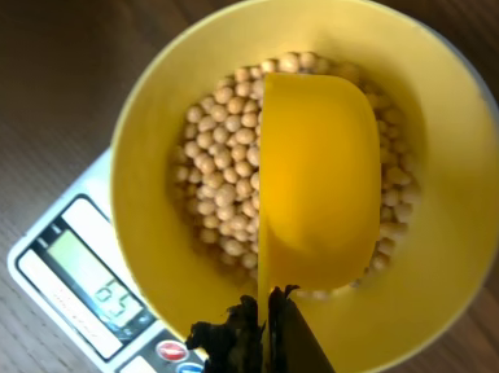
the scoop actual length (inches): 2.2
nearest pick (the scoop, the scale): scoop
